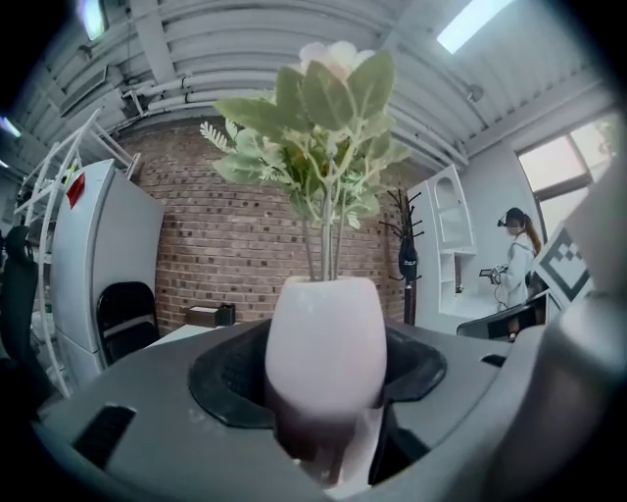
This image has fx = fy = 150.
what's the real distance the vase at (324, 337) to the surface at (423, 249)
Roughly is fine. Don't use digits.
one hundred forty-five centimetres
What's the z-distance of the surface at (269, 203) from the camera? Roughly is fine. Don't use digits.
one hundred three centimetres
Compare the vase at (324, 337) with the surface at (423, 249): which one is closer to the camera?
the vase at (324, 337)
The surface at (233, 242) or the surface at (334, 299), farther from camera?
the surface at (233, 242)
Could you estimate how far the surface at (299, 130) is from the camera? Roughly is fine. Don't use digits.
seven centimetres
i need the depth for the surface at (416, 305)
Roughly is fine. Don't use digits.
one hundred seventeen centimetres
